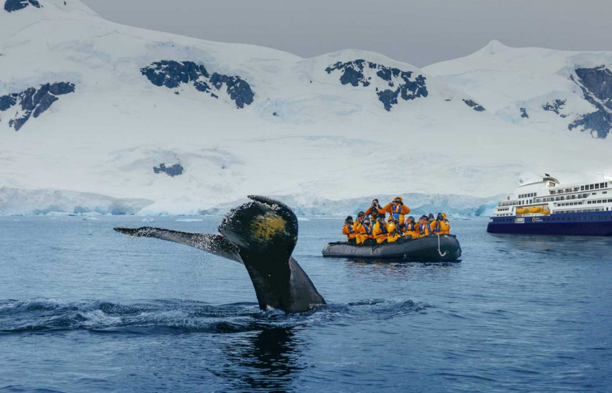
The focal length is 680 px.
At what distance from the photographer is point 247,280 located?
24452mm

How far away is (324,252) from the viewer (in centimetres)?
3528

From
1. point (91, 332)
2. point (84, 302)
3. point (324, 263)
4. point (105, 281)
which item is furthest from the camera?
point (324, 263)

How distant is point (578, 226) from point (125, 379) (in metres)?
58.1

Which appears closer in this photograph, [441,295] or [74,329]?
[74,329]

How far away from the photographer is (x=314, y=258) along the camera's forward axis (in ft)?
117

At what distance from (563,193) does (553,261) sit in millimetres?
32595

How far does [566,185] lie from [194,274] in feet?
153

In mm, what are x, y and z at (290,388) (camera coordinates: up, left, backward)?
(-2631, 217, -9311)

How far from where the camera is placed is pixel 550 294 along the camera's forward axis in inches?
799

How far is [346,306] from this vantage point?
15632mm

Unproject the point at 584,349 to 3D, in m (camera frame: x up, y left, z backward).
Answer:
(-2.70, -4.91, -12.00)

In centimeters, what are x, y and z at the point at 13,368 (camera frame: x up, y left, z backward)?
(-261, 443, -1030)

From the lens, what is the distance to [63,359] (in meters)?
10.9

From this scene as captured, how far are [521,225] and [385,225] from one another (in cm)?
4030

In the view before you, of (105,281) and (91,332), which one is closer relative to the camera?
(91,332)

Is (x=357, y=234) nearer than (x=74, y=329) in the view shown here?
No

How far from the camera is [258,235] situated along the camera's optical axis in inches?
353

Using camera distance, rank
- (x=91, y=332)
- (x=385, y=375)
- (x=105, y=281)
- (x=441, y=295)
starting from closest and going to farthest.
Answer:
(x=385, y=375), (x=91, y=332), (x=441, y=295), (x=105, y=281)

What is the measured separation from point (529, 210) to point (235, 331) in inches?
2388

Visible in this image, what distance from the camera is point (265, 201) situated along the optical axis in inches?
315

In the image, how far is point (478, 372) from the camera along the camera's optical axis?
10327mm

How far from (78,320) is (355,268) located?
54.0 ft
